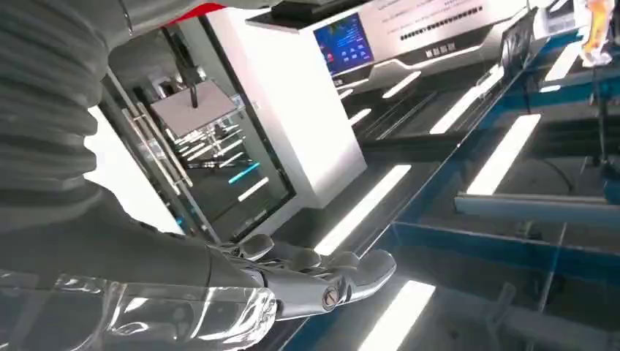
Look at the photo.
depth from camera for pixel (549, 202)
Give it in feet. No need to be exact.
6 ft
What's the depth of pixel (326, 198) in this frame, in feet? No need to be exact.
11 ft
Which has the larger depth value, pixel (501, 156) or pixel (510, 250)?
Pixel (501, 156)
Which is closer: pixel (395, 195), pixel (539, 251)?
Pixel (539, 251)
